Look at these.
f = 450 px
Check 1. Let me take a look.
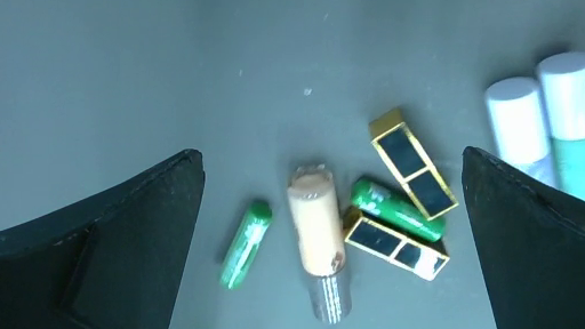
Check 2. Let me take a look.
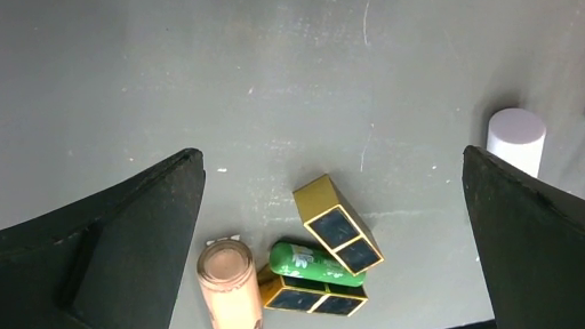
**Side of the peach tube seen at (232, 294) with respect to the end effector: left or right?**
left

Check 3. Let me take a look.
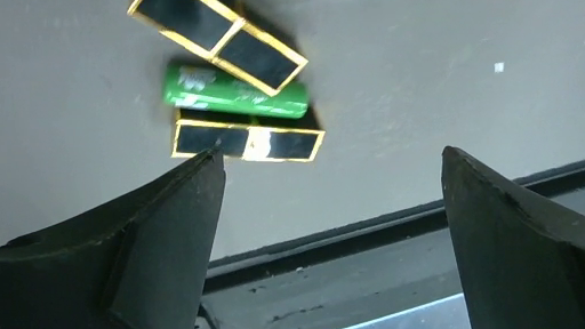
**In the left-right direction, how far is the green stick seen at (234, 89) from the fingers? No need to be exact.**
2 inches left

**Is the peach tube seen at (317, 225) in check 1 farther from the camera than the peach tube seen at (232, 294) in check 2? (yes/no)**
yes

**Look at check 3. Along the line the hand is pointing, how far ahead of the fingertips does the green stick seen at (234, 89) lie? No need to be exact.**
2 inches

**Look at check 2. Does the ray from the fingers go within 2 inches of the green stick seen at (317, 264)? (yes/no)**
no

